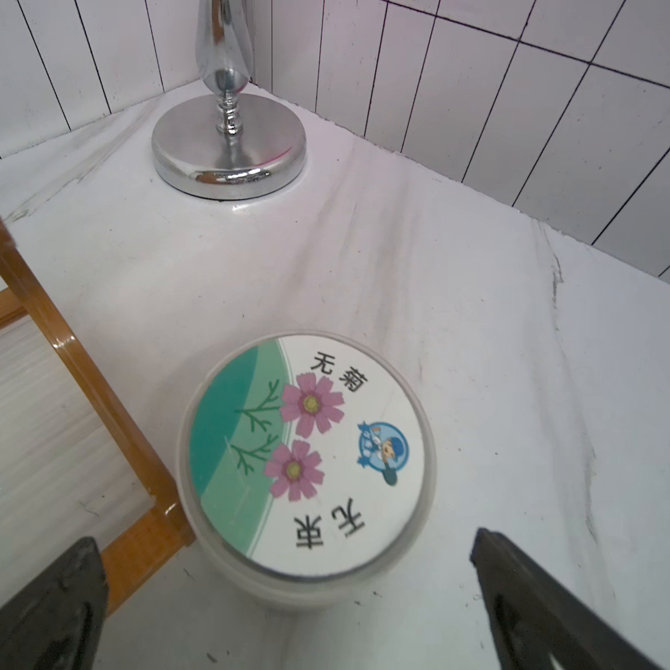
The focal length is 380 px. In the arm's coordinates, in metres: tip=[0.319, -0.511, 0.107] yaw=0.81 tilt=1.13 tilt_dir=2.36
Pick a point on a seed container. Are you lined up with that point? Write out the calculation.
Seed container: pixel (309, 459)
Going straight down, the gripper lands at: (281, 550)
Offset right in the picture: about 0.009 m
Offset up in the picture: about 0.022 m
Picture right, in the arm's axes = (cos(yaw), sin(yaw)) = (cos(0.81), sin(0.81)) = (0.689, 0.724)
Picture up, in the arm's axes = (-sin(yaw), cos(yaw)) = (-0.724, 0.689)
Move = offset right * picture right + offset up * picture up = 0.009 * (0.689, 0.724) + 0.022 * (-0.724, 0.689) = (-0.010, 0.022) m
Goal = tip + move = (0.319, -0.511) + (-0.010, 0.022) = (0.309, -0.489) m
Distance to move = sqrt((-0.010)^2 + 0.022^2) = 0.024 m
Lined up (within 0.02 m)? 0.024 >= 0.02, so no
